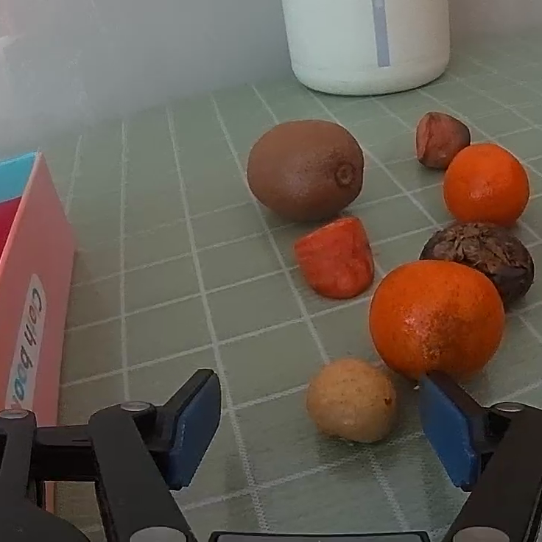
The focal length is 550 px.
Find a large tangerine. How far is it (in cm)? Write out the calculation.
Position in the image: (437, 319)
Edges: (368, 317), (504, 321)
Size in pixels = √((504 − 368)² + (321 − 317)²) = 136 px
Physical size ≈ 4.1 cm
Distance = focal length × physical size ÷ size in pixels = 550 × 4.1 ÷ 136 = 16.6 cm
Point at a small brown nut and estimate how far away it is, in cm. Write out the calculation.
Position in the image: (440, 139)
Edges: (417, 159), (457, 118)
Size in pixels = √((457 − 417)² + (159 − 118)²) = 57 px
Physical size ≈ 3.0 cm
Distance = focal length × physical size ÷ size in pixels = 550 × 3.0 ÷ 57 = 28.9 cm
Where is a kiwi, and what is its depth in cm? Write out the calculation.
Position in the image: (306, 170)
Edges: (244, 171), (363, 171)
Size in pixels = 363 − 244 = 119 px
Physical size ≈ 5.5 cm
Distance = focal length × physical size ÷ size in pixels = 550 × 5.5 ÷ 119 = 25.4 cm
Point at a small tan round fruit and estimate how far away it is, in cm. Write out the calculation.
Position in the image: (354, 400)
Edges: (305, 394), (398, 405)
Size in pixels = √((398 − 305)² + (405 − 394)²) = 94 px
Physical size ≈ 2.7 cm
Distance = focal length × physical size ÷ size in pixels = 550 × 2.7 ÷ 94 = 15.8 cm
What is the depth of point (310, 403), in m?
0.155
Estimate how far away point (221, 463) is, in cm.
15.8
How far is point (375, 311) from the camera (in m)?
0.163
